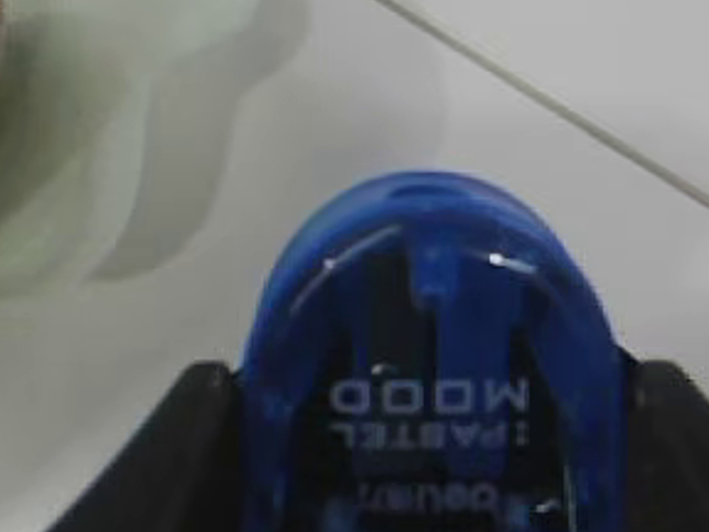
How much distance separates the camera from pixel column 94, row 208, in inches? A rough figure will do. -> Roughly 10 in.
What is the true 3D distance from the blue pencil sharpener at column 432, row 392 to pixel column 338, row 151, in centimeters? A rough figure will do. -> Roughly 20 cm.
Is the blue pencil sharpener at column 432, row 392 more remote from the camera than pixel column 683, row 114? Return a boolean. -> False
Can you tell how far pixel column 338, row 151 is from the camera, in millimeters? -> Roughly 310 mm.
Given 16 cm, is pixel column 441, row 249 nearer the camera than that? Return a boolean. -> True
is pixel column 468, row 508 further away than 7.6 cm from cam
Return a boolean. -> True
